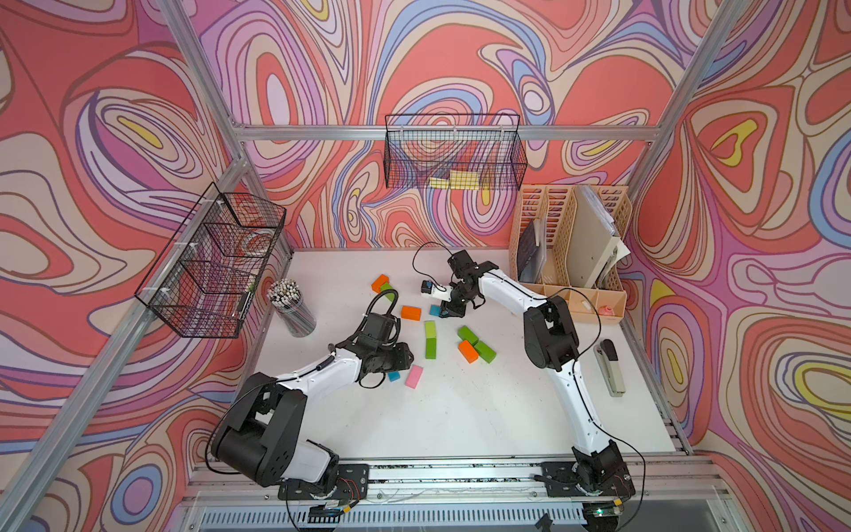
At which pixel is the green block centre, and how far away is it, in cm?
(430, 345), 97.4 cm
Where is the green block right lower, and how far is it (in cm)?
(487, 354), 93.9 cm
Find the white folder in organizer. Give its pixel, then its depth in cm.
(595, 245), 88.3 cm
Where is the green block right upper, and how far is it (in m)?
(465, 333), 0.988 m
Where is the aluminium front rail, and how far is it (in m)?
(686, 479), 0.767 m
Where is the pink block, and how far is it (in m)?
(415, 373), 0.920 m
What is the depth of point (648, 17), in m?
0.745
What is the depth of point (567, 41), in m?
0.780
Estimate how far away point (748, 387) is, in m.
0.681
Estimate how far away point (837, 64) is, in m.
0.530
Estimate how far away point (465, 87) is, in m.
0.864
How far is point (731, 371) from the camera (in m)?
0.716
